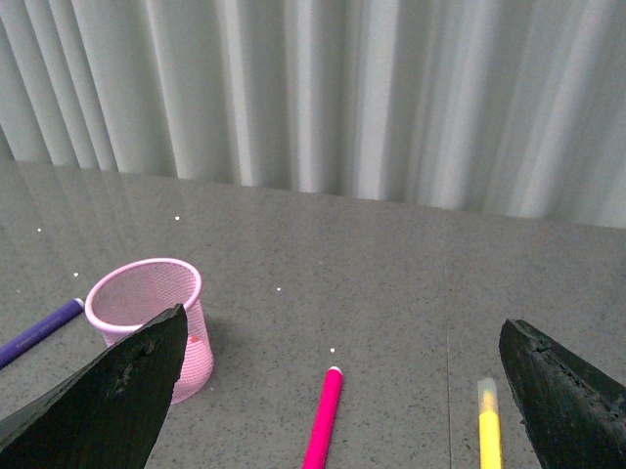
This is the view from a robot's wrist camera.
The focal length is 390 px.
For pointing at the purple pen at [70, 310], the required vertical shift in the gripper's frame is down.
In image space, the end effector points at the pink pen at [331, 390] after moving down.
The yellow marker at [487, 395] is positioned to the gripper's right.
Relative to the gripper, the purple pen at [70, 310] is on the left.
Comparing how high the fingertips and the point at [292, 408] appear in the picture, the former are higher.
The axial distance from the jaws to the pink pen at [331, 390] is 0.148 m.
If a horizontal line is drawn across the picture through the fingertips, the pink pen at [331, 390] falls below it.
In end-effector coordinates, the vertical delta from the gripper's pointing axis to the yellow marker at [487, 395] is 0.211 m down.
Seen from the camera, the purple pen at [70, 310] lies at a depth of 0.425 m.
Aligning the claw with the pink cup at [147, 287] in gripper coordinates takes 0.159 m left and 0.145 m down.
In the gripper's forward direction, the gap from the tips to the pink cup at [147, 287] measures 0.206 m.
